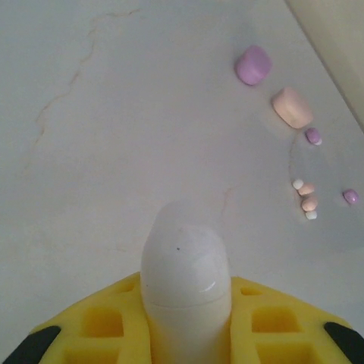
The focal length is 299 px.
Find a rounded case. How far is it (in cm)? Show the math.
Location: (186, 274)
Endpoints: (141, 282), (231, 282)
Size in pixels = 231 - 141 = 90 px
Physical size ≈ 2.1 cm
Distance = focal length × physical size / size in pixels = 299 × 2.1 / 90 = 7.0 cm
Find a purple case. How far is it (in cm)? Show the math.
Location: (253, 64)
Endpoints: (242, 55), (265, 78)
Size in pixels = √((265 - 242)² + (78 - 55)²) = 33 px
Physical size ≈ 4.0 cm
Distance = focal length × physical size / size in pixels = 299 × 4.0 / 33 = 36.2 cm
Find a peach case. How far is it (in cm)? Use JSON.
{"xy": [293, 106], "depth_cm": 38.3}
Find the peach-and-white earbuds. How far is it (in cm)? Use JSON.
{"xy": [306, 199], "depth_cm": 34.4}
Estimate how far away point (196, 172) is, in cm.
27.1
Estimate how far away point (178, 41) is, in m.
0.340
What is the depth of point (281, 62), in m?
0.476
